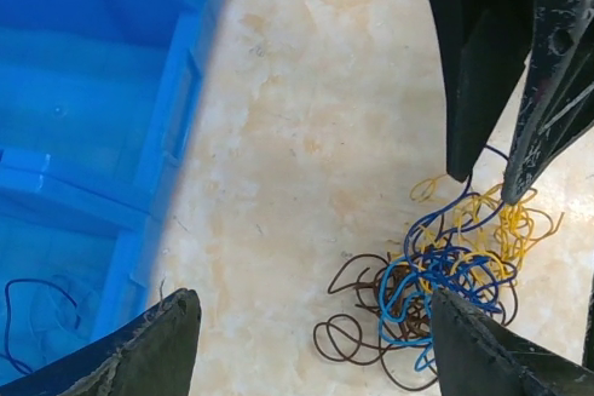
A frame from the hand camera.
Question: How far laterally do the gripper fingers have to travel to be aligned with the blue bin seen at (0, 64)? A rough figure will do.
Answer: left 25 centimetres

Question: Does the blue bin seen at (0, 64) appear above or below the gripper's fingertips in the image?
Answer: above

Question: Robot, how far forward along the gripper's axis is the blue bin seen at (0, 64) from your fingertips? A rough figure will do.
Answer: 29 centimetres

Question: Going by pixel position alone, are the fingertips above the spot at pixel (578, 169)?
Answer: no

